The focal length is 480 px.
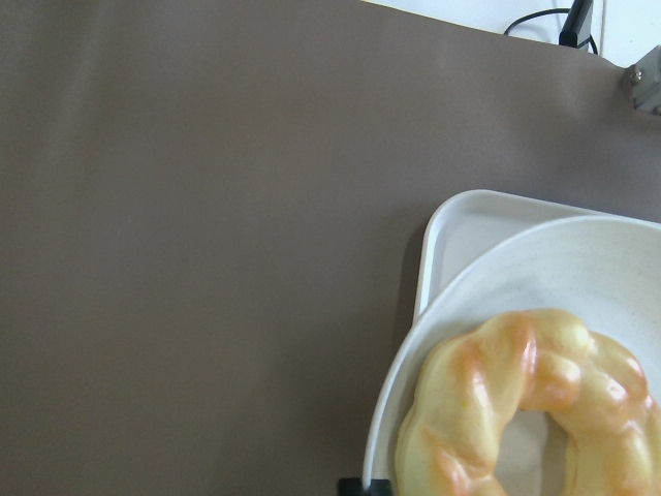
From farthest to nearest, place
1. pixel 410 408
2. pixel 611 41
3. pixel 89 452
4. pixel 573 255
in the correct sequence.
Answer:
pixel 611 41
pixel 89 452
pixel 573 255
pixel 410 408

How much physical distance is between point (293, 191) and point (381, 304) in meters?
0.083

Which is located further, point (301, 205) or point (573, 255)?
point (301, 205)

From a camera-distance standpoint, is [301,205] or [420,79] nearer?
[301,205]

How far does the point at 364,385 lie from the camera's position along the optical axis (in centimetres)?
26.0

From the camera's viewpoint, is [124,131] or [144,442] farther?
[124,131]

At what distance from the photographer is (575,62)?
32.2 centimetres

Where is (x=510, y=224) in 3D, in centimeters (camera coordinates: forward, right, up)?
(28.6, 10.7, 1.6)

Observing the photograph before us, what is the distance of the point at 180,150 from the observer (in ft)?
0.916

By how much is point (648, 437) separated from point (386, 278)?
14.3 centimetres

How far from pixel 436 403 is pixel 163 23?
275mm

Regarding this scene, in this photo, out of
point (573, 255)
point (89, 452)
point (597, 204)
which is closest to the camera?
point (573, 255)

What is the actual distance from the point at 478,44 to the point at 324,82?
0.353ft

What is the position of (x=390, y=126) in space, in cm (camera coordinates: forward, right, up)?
(29.7, 3.7, 7.7)

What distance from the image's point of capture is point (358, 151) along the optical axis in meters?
0.291

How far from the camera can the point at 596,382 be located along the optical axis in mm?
164

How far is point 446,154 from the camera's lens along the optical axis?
29.6 cm

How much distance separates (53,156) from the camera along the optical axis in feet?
0.888

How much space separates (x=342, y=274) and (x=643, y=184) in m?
0.204

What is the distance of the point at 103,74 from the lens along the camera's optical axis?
28.5cm

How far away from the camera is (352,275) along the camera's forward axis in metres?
0.273

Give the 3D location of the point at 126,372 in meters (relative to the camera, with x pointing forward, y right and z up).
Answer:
(0.249, -0.106, -0.063)

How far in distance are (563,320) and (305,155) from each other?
17.5 cm
